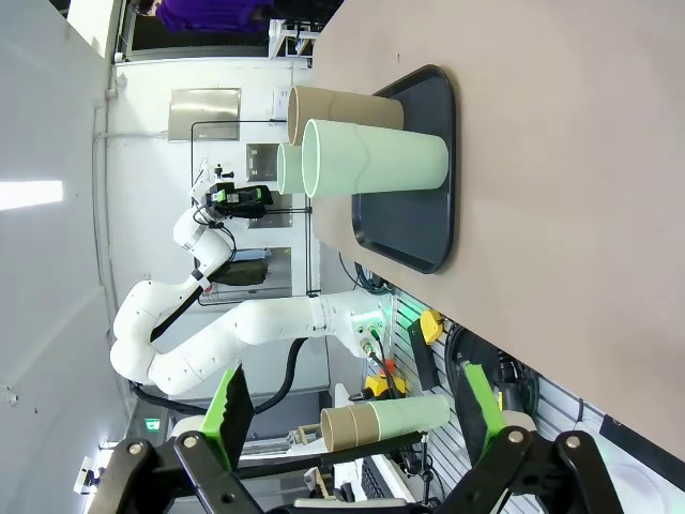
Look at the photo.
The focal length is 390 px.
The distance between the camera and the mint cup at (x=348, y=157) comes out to thirty-nine centimetres.
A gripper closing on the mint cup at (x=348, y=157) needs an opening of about seven centimetres.
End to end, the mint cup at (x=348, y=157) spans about seventeen centimetres.
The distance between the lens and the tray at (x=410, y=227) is fifty-four centimetres.
